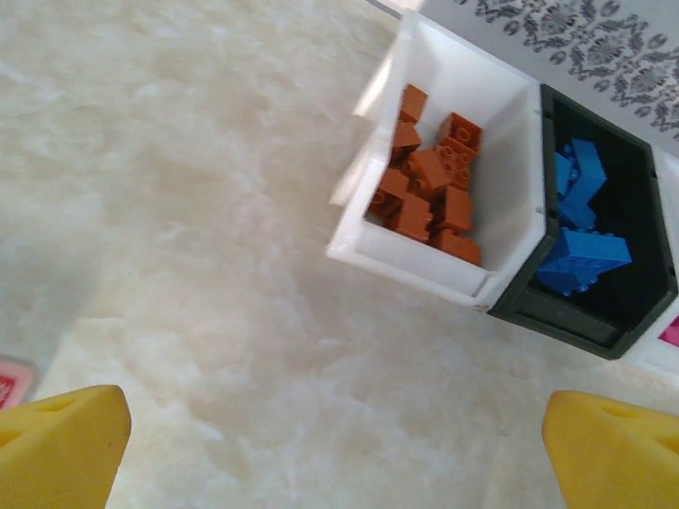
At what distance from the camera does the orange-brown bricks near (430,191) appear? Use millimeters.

Its depth is about 302 mm.

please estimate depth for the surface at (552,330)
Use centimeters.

About 29.7 cm.

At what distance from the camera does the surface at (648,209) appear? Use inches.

The depth is 12.7 in.

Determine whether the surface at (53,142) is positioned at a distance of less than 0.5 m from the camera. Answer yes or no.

Yes.

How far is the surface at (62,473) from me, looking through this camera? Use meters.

It's about 0.073 m away.

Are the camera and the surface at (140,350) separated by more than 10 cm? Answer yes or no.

Yes.

